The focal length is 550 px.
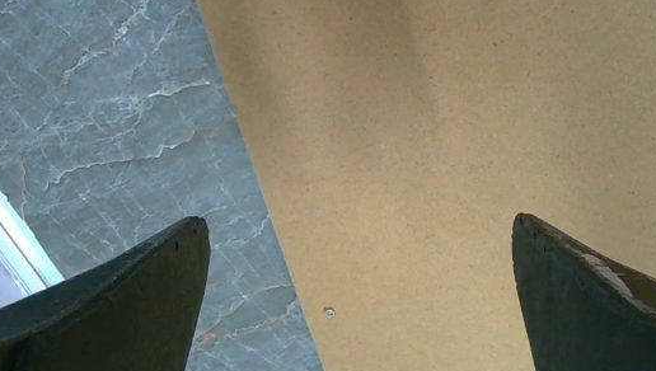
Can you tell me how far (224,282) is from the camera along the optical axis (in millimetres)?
252

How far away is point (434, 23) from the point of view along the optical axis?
176 millimetres

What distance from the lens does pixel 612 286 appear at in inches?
3.57

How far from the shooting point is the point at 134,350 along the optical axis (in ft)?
0.342

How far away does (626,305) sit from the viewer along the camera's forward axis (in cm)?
8.2

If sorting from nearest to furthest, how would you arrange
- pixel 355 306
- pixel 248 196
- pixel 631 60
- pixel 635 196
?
pixel 631 60, pixel 635 196, pixel 248 196, pixel 355 306

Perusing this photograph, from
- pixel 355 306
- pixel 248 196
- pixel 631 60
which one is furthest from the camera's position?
pixel 355 306

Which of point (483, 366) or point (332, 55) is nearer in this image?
point (332, 55)

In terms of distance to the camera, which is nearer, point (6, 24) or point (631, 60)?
point (631, 60)

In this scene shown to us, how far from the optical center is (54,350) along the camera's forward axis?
78 millimetres

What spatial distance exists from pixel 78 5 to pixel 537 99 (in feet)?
0.533

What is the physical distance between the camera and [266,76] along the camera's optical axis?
7.69 inches

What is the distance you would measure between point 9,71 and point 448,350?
0.214 m

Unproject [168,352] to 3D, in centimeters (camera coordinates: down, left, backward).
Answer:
(3.5, 3.4, -12.1)

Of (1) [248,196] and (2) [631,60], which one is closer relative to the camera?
(2) [631,60]

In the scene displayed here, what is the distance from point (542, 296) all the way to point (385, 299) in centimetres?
12.4

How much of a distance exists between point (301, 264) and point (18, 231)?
5.12 inches

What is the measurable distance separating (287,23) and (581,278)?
0.127 meters

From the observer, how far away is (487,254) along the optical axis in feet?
0.723

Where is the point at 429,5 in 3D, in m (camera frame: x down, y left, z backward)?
(-0.058, -0.033, -0.173)

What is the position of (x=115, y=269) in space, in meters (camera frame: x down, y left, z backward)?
(0.016, 0.039, -0.106)

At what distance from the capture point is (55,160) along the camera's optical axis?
23.1 centimetres

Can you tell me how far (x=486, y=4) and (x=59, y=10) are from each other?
5.79 inches
